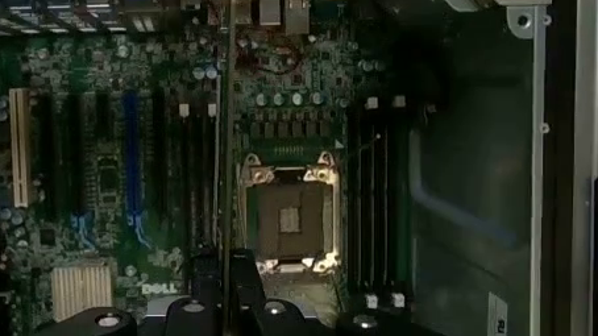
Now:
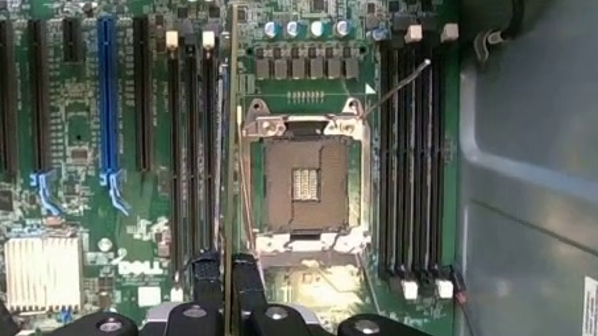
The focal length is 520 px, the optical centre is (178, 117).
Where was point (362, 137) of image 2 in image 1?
[333, 182]
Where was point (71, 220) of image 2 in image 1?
[103, 252]
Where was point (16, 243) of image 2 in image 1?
[59, 271]
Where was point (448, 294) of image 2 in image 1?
[401, 304]
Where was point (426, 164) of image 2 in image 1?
[383, 202]
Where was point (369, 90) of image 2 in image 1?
[338, 145]
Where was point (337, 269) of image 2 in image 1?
[315, 286]
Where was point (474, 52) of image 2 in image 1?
[418, 118]
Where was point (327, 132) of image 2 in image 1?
[306, 178]
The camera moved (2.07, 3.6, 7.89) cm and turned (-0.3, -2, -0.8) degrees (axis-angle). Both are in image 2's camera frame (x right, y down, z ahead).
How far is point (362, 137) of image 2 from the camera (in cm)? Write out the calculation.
In image 1: (333, 182)
Lens distortion: small
Without the rotation = (333, 182) rotated by (0.3, 2, 0.8) degrees = (352, 182)
Parallax in y = 182 − 137 = 45 px
Pixels from centre = 182 − 117 = 65 px
Depth = (focal length × move down − pixels from centre × move ahead) ÷ parallax = (520 × 3.6 − 65 × 7.89) ÷ 45 = (1872 − 512.85) ÷ 45 = 1359.15 ÷ 45 = 30.2 cm
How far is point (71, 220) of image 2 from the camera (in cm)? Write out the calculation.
In image 1: (103, 252)
Lens distortion: small
Without the rotation = (103, 252) rotated by (0.3, 2, 0.8) degrees = (120, 248)
Parallax in x = 120 − 71 = 49 px
Pixels from centre = 120 − 178 = -58 px
Depth = (focal length × move right − pixels from centre × move ahead) ÷ parallax = (520 × 2.07 − (-58) × 7.89) ÷ 49 = (1076.4 − (-457.62)) ÷ 49 = 1534.02 ÷ 49 = 31.3 cm
